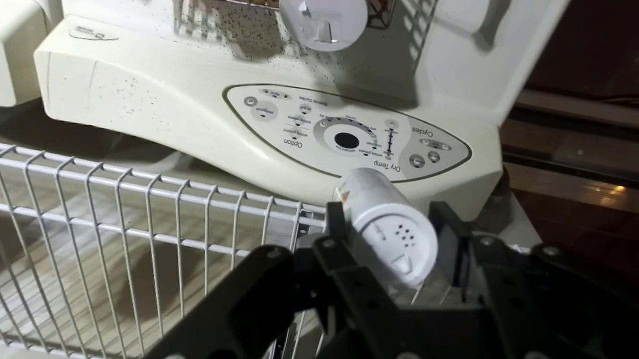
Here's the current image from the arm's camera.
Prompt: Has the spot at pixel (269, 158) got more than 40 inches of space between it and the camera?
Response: nope

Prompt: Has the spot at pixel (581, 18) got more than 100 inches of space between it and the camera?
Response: nope

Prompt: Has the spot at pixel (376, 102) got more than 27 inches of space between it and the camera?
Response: nope

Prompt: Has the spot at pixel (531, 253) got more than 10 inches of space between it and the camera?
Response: nope

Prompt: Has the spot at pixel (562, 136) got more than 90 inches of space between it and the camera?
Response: nope

